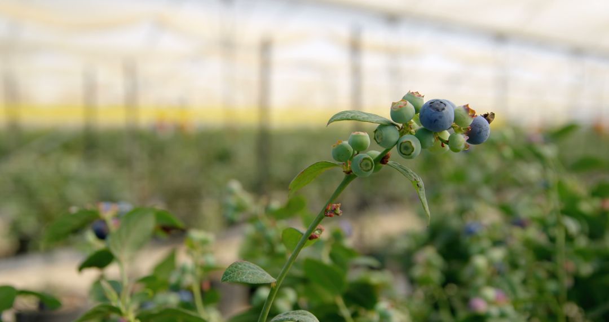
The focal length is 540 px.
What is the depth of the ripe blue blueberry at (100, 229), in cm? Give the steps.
Edge pixels: (100, 219), (100, 239)
True span ≈ 2.4 cm
Span in the image = 239 - 219 = 20 px
Depth = focal length * true span / span in the image = 540 * 2.4 / 20 = 64.8 cm
